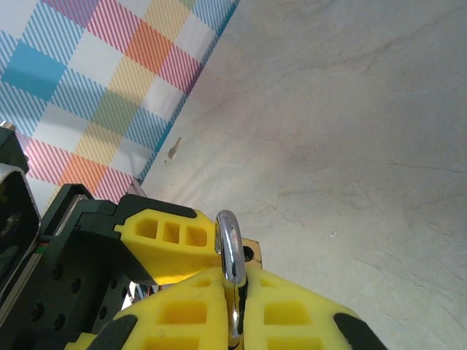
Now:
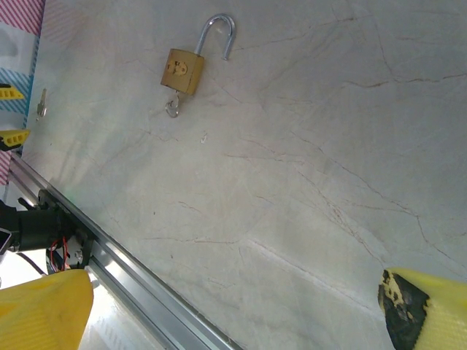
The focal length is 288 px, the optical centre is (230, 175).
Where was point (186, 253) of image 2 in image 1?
hidden
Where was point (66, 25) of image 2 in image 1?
[215, 93]
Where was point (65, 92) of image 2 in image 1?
[198, 145]
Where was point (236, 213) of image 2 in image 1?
hidden
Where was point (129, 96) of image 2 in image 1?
[261, 169]
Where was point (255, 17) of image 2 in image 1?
[414, 140]
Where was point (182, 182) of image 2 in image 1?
[300, 267]
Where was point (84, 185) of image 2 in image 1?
hidden
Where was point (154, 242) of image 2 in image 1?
hidden
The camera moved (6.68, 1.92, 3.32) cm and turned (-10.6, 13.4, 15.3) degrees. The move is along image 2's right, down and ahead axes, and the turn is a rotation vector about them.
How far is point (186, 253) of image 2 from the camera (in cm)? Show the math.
Same point in image 1: hidden, so can't triangulate
Depth by eye ≈ 29.5 cm
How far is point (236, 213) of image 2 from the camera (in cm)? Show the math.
Same point in image 1: hidden, so can't triangulate
Depth by eye ≈ 25.8 cm
